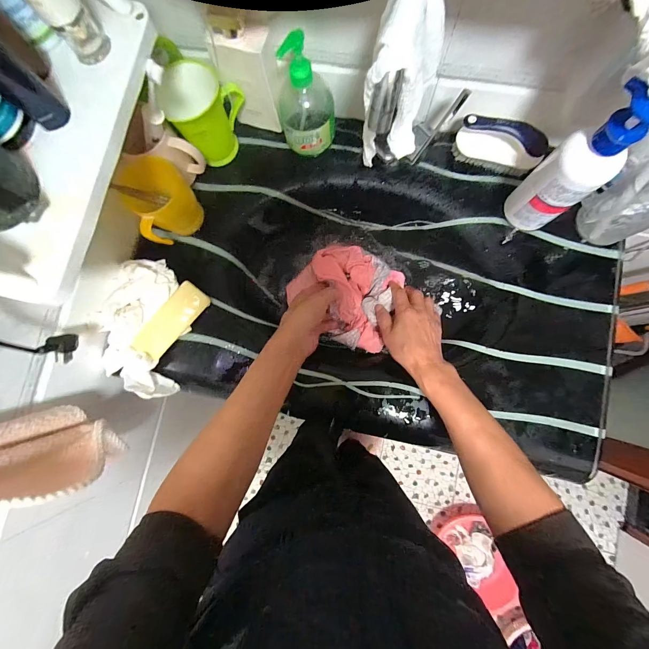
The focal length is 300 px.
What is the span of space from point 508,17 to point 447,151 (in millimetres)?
167

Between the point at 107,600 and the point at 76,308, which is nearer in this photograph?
the point at 107,600

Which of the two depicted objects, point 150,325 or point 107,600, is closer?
point 107,600

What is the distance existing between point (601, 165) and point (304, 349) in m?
0.415

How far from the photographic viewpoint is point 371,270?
513 mm

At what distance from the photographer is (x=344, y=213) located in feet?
1.853

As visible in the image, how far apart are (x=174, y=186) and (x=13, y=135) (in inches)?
7.28

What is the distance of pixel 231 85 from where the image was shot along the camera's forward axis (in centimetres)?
44.7

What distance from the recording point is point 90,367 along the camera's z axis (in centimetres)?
48.2

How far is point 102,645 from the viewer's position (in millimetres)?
208

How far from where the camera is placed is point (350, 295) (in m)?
0.501

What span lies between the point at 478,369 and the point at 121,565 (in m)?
0.474

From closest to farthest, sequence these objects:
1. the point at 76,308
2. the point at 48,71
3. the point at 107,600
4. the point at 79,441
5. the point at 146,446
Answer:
the point at 107,600 → the point at 48,71 → the point at 79,441 → the point at 76,308 → the point at 146,446

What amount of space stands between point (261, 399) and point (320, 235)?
32.7 centimetres

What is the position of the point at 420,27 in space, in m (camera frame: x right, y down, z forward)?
(0.085, -0.262, 0.267)

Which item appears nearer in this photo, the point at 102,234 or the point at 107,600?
the point at 107,600

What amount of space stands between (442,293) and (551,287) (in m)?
0.162

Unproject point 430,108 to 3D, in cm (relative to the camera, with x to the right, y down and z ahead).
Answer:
(16.8, -34.2, 47.8)

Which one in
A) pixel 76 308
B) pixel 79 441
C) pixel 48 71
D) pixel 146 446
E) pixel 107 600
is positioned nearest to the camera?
pixel 107 600

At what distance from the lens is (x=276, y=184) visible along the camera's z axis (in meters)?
0.541

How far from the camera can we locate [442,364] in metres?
0.415

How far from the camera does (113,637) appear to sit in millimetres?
214

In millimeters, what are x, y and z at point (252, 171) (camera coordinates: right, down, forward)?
(-129, -272, 537)
